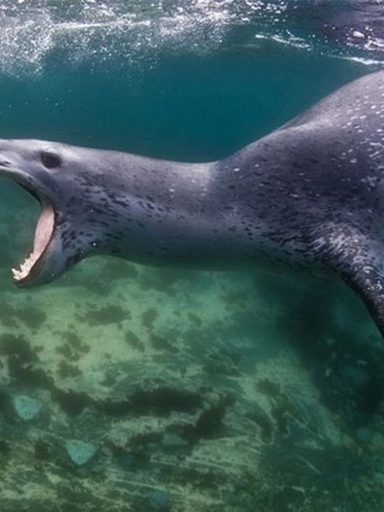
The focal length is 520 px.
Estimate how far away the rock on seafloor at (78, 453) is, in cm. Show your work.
Edges: (65, 448), (96, 448)
Physical span: about 30.4 cm
Span in pixels = 96 - 65 = 31 px
Distance = focal length * physical span / span in pixels = 520 * 30.4 / 31 = 509.9 cm
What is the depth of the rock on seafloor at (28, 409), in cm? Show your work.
Edges: (12, 405), (42, 405)
Physical span: about 31.7 cm
Span in pixels = 42 - 12 = 30 px
Distance = focal length * physical span / span in pixels = 520 * 31.7 / 30 = 549.5 cm
